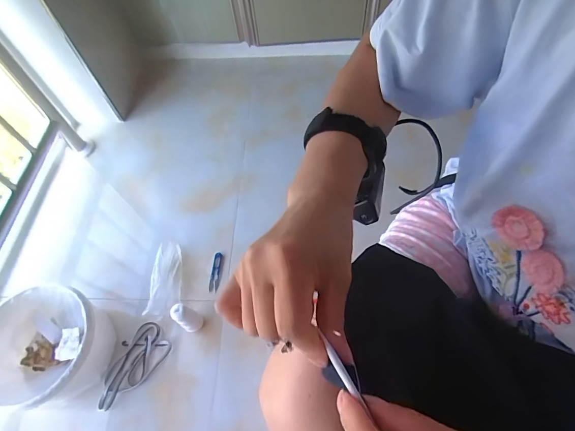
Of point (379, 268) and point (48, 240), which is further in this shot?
point (48, 240)

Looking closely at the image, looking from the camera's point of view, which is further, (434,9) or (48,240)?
(48,240)

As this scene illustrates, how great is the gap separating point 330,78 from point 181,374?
3.314 feet

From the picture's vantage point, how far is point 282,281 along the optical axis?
19.1cm

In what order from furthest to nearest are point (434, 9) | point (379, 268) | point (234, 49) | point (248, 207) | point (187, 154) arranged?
point (234, 49), point (187, 154), point (248, 207), point (379, 268), point (434, 9)

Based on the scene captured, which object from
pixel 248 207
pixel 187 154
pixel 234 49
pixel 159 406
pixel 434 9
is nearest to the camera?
pixel 434 9

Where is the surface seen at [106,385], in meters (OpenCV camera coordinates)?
(-0.385, 0.360, 0.716)

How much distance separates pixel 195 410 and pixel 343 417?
0.65 metres

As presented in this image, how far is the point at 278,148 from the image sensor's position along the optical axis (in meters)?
1.00

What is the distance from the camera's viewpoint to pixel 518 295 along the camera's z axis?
30.0cm

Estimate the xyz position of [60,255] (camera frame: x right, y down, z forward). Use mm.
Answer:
(-644, 114, 960)

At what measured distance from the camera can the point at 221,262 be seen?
84.6 centimetres

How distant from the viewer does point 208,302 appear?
800 millimetres

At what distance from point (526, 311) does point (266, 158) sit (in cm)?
77.5

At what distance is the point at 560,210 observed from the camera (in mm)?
236

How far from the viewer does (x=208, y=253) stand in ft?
2.81

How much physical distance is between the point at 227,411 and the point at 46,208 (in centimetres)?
73.2

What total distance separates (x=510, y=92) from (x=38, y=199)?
109.0cm

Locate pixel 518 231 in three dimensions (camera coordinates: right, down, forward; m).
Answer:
(0.184, 0.013, 0.269)

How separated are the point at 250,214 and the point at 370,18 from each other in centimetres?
74.3

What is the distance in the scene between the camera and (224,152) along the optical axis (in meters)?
1.01

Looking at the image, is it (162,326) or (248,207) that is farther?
(248,207)

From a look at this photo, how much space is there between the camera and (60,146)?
3.227 ft
